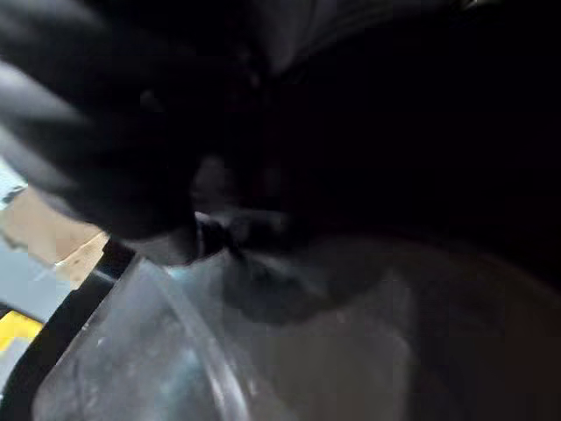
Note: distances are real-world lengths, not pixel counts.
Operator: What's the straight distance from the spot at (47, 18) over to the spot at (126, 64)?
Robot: 10 mm
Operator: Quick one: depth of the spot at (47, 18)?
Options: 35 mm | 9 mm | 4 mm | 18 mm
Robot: 35 mm
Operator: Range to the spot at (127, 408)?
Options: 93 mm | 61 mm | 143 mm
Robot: 143 mm
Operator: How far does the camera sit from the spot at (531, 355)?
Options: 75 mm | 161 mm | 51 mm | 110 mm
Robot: 75 mm
